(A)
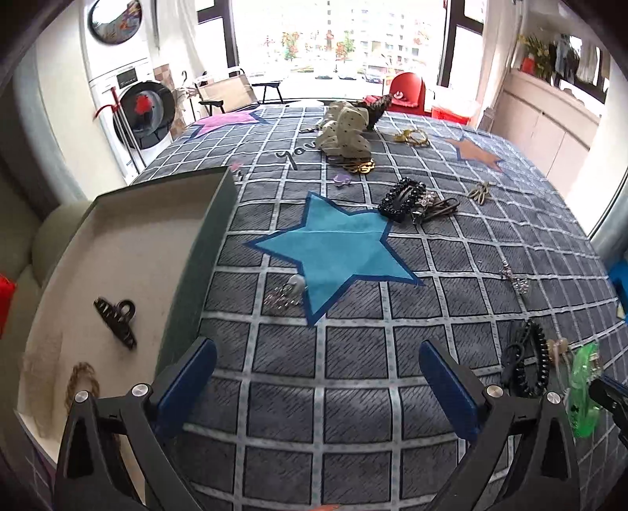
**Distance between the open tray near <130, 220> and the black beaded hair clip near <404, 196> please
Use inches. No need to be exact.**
12

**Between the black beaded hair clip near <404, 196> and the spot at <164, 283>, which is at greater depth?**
black beaded hair clip near <404, 196>

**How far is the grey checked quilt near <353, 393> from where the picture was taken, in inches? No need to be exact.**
5

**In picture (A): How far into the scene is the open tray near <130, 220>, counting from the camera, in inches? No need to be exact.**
9

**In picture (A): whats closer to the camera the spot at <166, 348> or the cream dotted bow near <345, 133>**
spot at <166, 348>

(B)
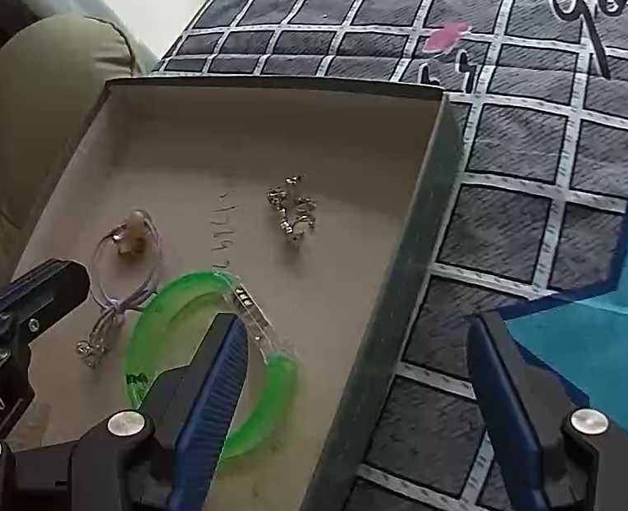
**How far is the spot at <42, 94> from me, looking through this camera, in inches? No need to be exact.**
19

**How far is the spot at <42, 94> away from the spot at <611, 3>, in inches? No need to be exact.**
22

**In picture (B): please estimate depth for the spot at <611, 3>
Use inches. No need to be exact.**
8

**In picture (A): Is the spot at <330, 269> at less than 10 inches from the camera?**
yes

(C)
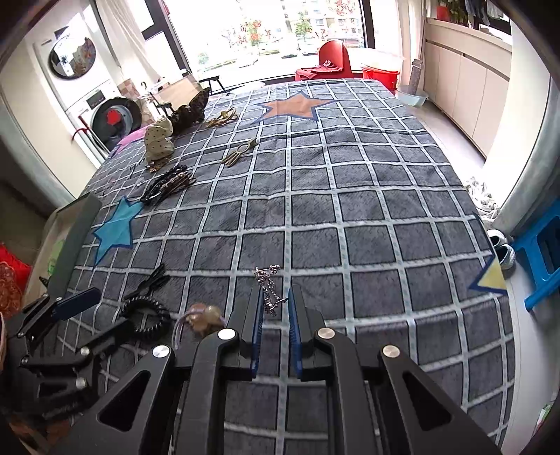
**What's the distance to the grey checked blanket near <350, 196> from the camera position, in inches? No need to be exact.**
7

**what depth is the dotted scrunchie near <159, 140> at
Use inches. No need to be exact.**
12

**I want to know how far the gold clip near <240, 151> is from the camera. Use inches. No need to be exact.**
10

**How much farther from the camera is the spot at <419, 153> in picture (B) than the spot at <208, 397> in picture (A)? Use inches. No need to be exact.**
3

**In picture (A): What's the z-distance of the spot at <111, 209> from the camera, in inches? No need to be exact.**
9

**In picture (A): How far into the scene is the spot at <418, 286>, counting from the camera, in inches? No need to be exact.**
7

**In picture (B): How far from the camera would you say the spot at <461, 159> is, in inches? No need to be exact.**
8

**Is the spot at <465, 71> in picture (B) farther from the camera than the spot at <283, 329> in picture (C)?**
yes

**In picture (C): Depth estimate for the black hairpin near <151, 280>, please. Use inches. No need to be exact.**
7

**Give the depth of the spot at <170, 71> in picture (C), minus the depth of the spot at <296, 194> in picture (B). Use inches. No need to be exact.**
48

